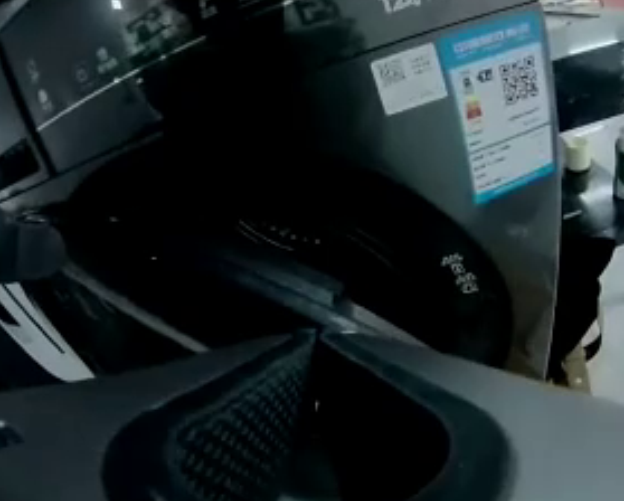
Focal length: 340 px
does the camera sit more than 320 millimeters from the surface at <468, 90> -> No.
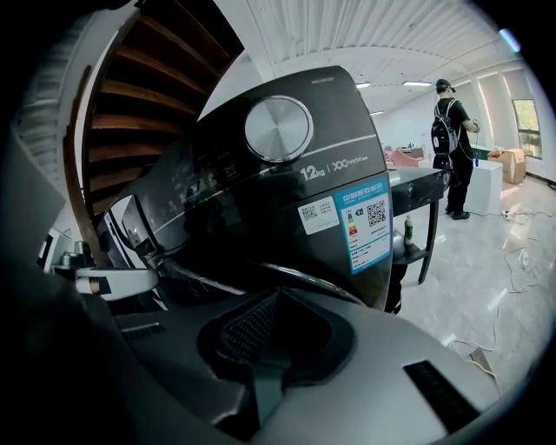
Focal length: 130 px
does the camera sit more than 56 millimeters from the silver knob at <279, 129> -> Yes.
